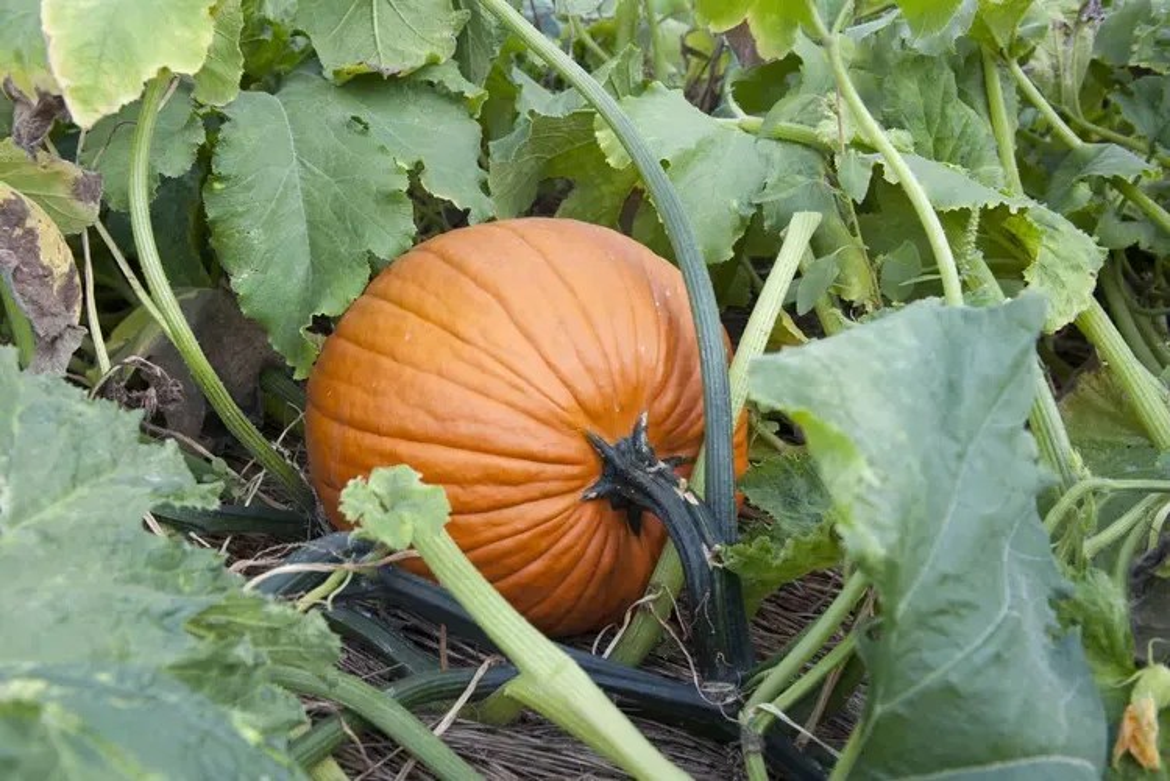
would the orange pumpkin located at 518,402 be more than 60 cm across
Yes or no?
no
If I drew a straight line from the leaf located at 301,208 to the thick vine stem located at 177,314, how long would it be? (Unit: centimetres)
Just about 12.5 cm.
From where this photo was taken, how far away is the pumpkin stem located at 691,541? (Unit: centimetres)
119.5 cm or so.
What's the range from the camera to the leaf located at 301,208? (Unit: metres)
1.335 m.
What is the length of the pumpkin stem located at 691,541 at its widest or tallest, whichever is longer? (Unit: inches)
That's around 6.8 in.
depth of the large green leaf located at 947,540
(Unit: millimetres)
949 mm or so.
